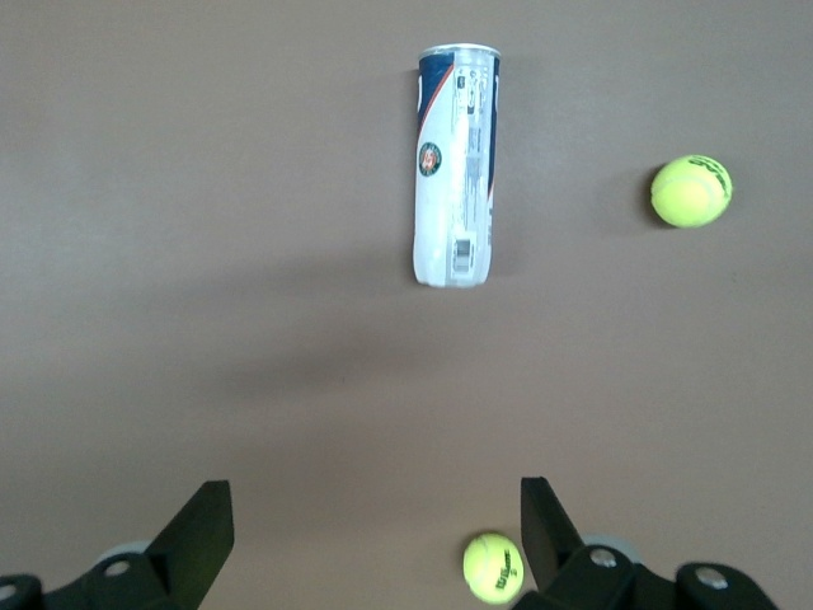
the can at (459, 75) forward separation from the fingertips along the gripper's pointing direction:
0.284 m
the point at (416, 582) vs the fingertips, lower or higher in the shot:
Lower
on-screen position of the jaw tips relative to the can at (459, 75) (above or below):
Below
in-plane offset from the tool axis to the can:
Right 0.056 m; up 0.227 m
